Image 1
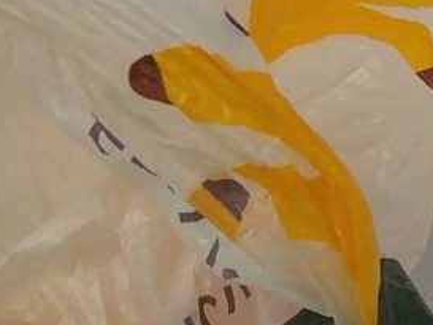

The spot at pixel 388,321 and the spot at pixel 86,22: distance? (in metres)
0.075
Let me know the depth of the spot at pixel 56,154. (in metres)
0.269
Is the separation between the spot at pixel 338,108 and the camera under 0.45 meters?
yes
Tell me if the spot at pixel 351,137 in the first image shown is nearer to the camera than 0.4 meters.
yes
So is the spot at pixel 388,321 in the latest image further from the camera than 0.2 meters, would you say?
no
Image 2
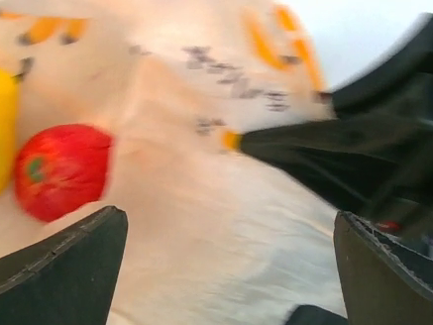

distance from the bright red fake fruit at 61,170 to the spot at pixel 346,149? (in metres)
0.149
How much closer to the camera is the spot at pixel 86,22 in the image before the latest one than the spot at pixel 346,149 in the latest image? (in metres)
0.058
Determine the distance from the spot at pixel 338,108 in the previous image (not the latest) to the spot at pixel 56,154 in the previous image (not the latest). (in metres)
0.121
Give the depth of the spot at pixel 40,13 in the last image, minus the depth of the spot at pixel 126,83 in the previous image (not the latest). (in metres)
0.159
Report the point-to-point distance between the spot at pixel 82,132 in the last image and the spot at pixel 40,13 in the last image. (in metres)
0.100
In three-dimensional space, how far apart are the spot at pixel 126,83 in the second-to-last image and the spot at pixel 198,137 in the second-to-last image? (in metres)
0.016
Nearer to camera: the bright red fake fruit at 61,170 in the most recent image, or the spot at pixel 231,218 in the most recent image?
bright red fake fruit at 61,170 in the most recent image
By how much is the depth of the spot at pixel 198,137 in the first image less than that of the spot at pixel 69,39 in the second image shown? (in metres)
0.171
